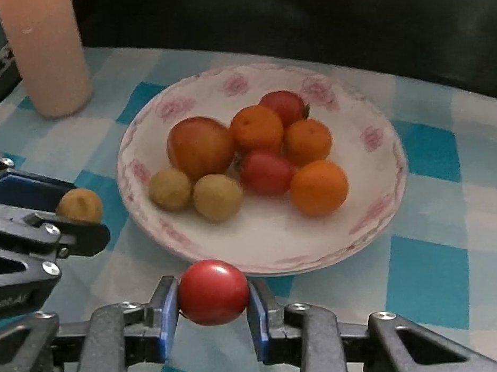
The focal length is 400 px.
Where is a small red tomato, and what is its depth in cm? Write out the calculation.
Position in the image: (214, 292)
Endpoints: (214, 260), (214, 325)
Size in the image = 325 − 260 = 65 px
True size ≈ 2.2 cm
Depth = focal length × true size ÷ size in the image = 400 × 2.2 ÷ 65 = 13.5 cm
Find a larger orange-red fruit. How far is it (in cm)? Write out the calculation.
Position in the image: (200, 147)
Endpoints: (168, 157), (233, 137)
Size in the image = √((233 − 168)² + (157 − 137)²) = 68 px
True size ≈ 4.1 cm
Depth = focal length × true size ÷ size in the image = 400 × 4.1 ÷ 68 = 24.1 cm
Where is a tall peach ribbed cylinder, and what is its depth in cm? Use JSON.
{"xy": [37, 8], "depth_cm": 23.7}
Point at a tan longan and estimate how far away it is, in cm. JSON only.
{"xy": [80, 205], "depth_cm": 17.8}
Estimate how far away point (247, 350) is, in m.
0.19
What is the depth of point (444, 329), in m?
0.18
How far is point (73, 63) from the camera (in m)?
0.29
